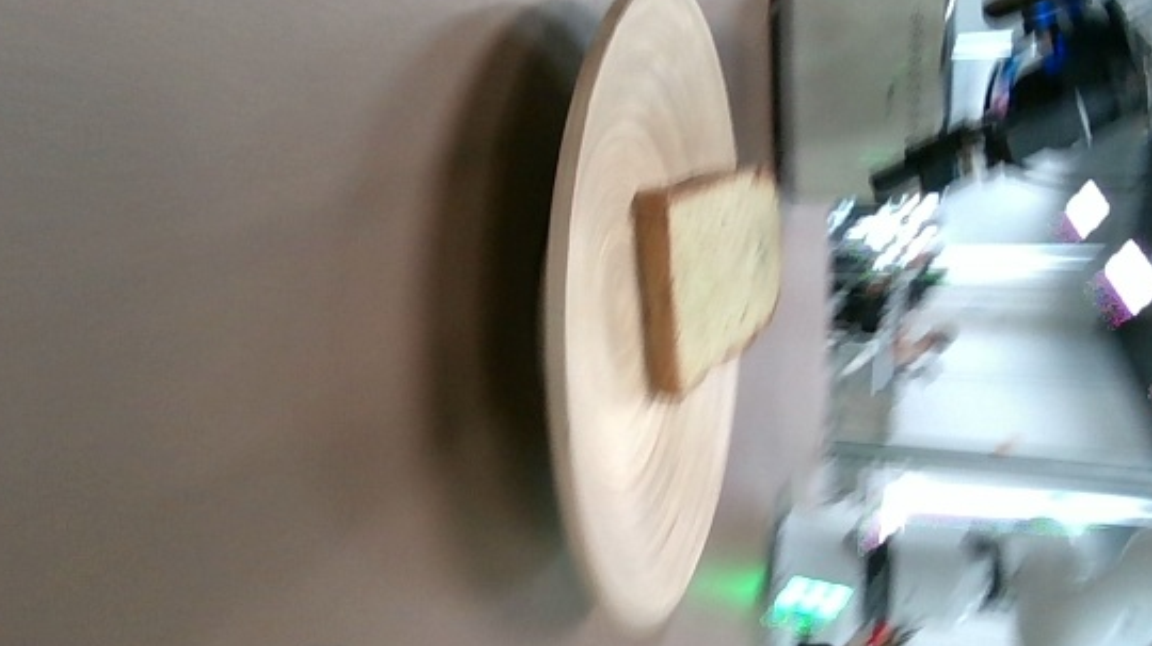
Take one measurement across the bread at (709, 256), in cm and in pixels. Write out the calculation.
True span: about 10.0 cm
Opposite edges: (703, 177), (719, 362)
Apparent span = sqrt((719 - 703)^2 + (362 - 177)^2) = 186 px
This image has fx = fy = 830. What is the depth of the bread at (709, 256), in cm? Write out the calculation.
Distance from the camera = focal length * true span / apparent span = 830 * 10.0 / 186 = 44.6 cm
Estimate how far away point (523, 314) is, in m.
0.346
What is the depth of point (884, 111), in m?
0.857
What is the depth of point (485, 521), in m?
0.322
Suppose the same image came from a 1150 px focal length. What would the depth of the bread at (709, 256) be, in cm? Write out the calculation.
Distance from the camera = focal length * true span / apparent span = 1150 * 10.0 / 186 = 61.8 cm
